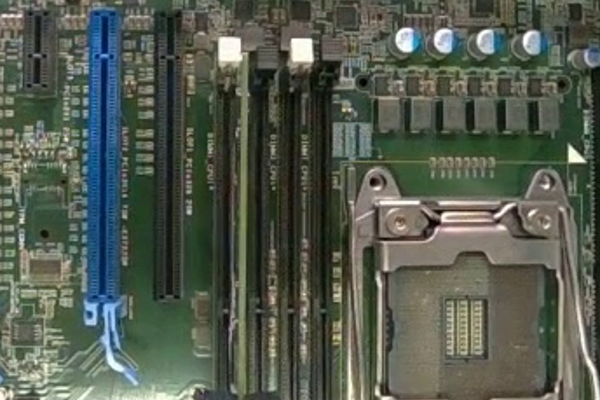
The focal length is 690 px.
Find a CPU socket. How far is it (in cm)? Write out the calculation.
Position in the image: (464, 332)
Opposite edges: (345, 328), (584, 326)
Size in the image = sqrt((584 - 345)^2 + (328 - 326)^2) = 239 px
Actual size ≈ 7.9 cm
Depth = focal length * actual size / size in the image = 690 * 7.9 / 239 = 22.8 cm
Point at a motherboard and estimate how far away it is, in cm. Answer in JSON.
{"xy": [220, 137], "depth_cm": 22.4}
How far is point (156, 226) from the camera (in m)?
0.222
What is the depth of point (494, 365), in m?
0.223
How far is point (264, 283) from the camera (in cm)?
22.2
